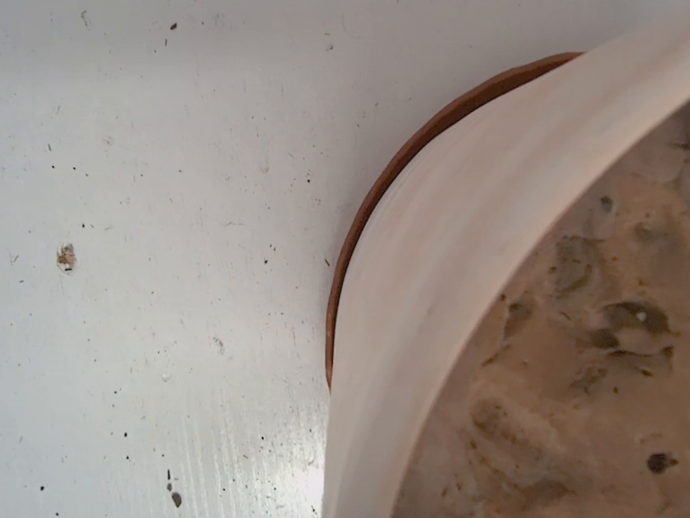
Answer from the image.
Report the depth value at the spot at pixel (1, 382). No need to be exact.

About 21 cm.

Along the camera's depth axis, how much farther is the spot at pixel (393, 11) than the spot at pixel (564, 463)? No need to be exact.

That's about 7 cm.

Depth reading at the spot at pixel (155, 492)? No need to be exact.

Roughly 22 cm from the viewpoint.

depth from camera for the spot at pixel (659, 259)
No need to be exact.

Approximately 12 cm.

